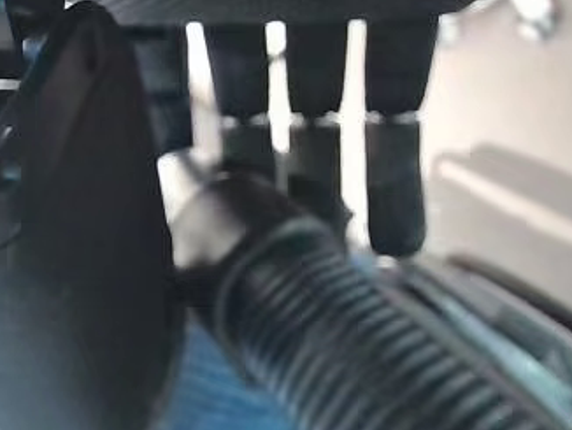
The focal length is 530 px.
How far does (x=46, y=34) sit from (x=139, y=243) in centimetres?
3.2

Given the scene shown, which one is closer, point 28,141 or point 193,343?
point 28,141

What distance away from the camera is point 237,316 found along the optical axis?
0.286ft

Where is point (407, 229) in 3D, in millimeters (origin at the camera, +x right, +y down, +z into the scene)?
(35, 4, 156)

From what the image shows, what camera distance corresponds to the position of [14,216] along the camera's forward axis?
0.181ft

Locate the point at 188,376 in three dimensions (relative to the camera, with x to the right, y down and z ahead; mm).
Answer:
(-20, 33, 108)

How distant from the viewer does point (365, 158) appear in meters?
0.153

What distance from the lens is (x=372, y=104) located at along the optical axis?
0.477 feet

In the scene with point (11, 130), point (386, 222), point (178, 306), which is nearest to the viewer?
point (11, 130)

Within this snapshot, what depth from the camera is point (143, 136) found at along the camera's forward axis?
7.4 centimetres

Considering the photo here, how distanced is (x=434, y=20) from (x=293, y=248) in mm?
71

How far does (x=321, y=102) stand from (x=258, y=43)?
0.022 m

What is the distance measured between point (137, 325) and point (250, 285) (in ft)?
0.063

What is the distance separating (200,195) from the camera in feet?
0.336

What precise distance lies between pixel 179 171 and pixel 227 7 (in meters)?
0.037

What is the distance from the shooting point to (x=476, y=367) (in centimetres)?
6.7

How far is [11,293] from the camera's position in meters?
0.062

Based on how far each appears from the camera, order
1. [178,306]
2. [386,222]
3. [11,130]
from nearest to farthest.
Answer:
[11,130] < [178,306] < [386,222]

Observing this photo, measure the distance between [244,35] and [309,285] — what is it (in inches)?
2.73

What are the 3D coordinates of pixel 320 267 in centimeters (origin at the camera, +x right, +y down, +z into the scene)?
(0.5, 0.8, 8.7)

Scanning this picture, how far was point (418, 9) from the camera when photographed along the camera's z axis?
9.3cm

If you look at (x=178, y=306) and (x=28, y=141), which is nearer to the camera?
(x=28, y=141)
